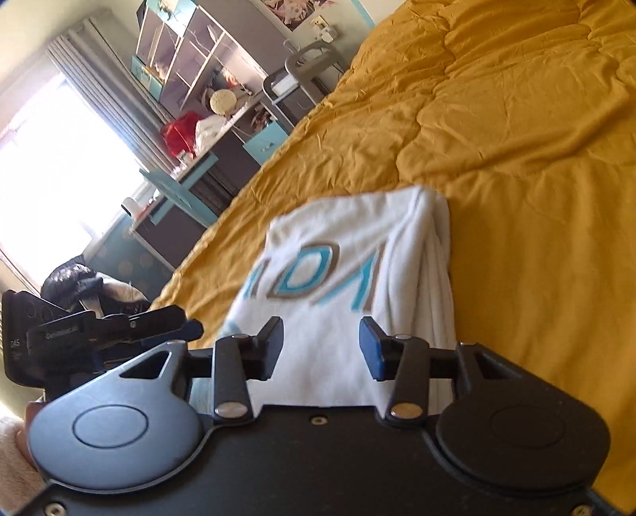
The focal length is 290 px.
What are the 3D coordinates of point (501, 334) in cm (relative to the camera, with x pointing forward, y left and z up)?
(14.8, -10.8, -4.7)

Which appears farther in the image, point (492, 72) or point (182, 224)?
point (182, 224)

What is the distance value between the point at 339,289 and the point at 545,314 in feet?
0.52

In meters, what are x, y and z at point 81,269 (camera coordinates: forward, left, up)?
(1.428, 1.527, -0.081)

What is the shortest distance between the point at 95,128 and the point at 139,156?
1.641 ft

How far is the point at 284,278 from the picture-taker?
295mm

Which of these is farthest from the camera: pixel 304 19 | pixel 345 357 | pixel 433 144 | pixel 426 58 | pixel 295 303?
pixel 304 19

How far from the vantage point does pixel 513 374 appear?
0.07m

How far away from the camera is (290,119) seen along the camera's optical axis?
115.9 cm

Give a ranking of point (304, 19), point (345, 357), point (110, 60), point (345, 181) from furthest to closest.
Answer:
1. point (110, 60)
2. point (304, 19)
3. point (345, 181)
4. point (345, 357)

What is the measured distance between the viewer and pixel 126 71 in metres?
1.59

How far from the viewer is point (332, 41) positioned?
1121 mm

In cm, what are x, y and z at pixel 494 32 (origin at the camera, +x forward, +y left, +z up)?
(41.5, -38.2, 49.3)

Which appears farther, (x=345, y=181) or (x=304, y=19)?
(x=304, y=19)

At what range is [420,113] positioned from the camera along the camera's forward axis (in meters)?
0.42

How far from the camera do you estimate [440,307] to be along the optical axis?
0.18 meters

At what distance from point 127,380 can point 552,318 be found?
7.69 inches

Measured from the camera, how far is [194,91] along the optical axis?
1.77 meters

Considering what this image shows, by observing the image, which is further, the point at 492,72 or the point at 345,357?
the point at 492,72

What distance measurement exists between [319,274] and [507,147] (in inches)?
9.24

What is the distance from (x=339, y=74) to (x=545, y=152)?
3.719 feet

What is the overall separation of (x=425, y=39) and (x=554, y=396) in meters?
0.76

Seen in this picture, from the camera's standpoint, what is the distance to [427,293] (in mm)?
186
